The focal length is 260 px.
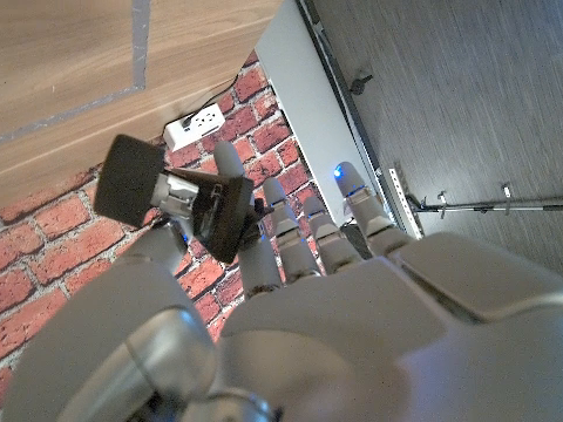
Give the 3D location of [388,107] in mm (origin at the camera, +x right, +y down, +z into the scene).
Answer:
(624, -562, 1629)

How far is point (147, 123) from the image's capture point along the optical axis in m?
0.502

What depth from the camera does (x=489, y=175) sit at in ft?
4.614

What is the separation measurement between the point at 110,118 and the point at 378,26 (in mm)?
1522

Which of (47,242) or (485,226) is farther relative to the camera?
(485,226)

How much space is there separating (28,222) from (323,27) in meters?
1.801

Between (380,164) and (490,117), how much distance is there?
2.082ft

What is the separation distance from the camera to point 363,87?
168.1 cm

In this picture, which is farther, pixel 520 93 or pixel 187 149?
pixel 520 93

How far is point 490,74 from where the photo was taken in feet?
4.040

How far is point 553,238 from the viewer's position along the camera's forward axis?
133.9 centimetres

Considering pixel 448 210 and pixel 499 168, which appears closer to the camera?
pixel 499 168

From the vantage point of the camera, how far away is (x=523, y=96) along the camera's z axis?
118.8cm

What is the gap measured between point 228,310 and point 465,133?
1.404m

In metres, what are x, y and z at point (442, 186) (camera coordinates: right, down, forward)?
(0.919, -0.125, 1.611)

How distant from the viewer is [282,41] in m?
1.680

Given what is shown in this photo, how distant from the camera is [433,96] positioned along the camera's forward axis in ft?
4.693

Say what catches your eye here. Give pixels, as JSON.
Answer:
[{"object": "stapler", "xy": [174, 205]}]
